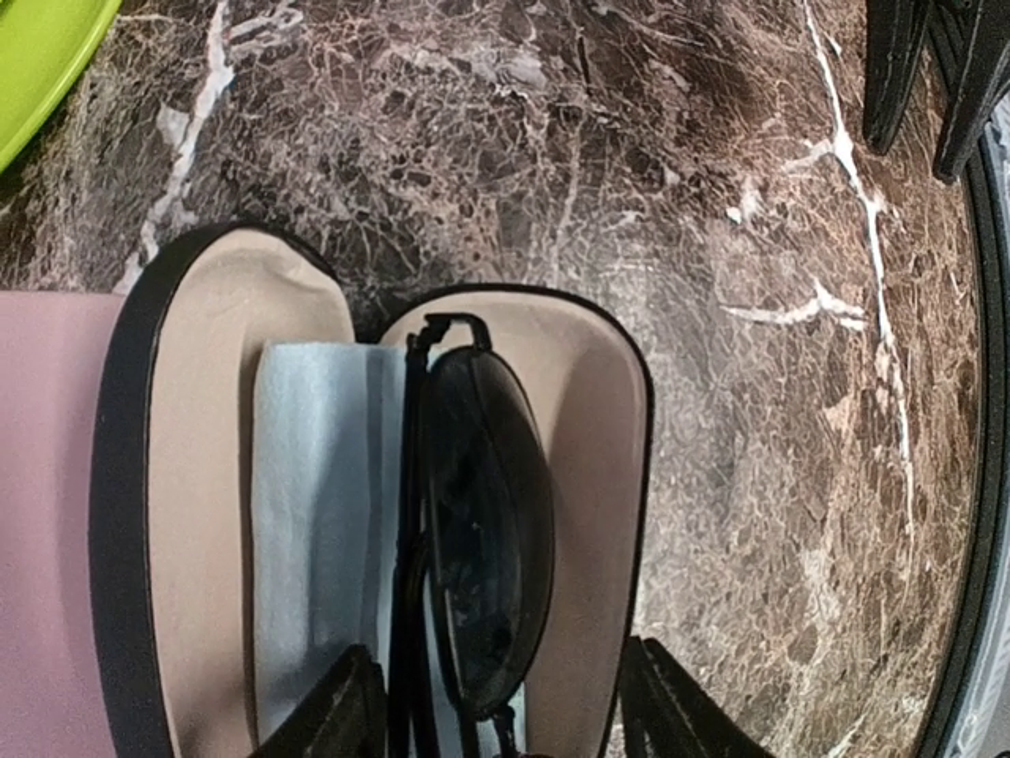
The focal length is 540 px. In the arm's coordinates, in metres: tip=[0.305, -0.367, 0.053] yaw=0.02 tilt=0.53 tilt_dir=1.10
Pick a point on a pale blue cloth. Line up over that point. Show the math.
Pale blue cloth: at (327, 417)
Where the gripper would land: (504, 668)
Gap right in the picture ≈ -0.030 m
Gap up in the picture ≈ 0.049 m
Picture right, in the arm's axes = (cos(yaw), sin(yaw)) = (cos(0.02), sin(0.02)) = (1.000, 0.020)
Picture up, in the arm's axes = (-sin(yaw), cos(yaw)) = (-0.020, 1.000)
Move = gap right × picture right + gap up × picture up = -0.030 × (1.000, 0.020) + 0.049 × (-0.020, 1.000) = (-0.031, 0.048) m
Target = tip + move = (0.305, -0.367) + (-0.031, 0.048) = (0.274, -0.319) m
Distance to move = √((-0.031)² + 0.048²) = 0.057 m
Already lined up (within 0.02 m)? 0.057 ≥ 0.02, so no
